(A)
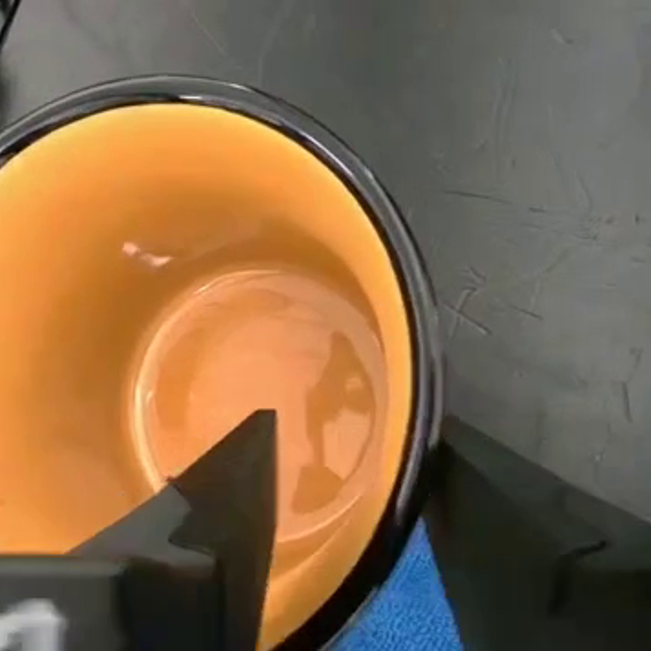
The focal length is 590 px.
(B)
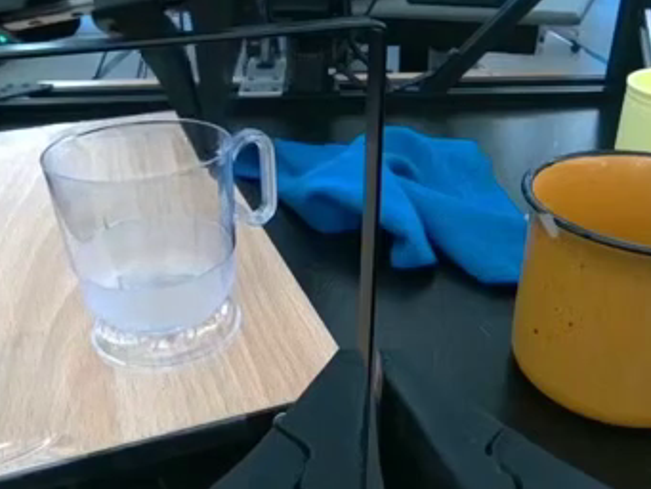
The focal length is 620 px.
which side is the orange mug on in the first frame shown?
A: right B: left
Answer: B: left
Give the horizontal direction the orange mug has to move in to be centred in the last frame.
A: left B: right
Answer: A: left
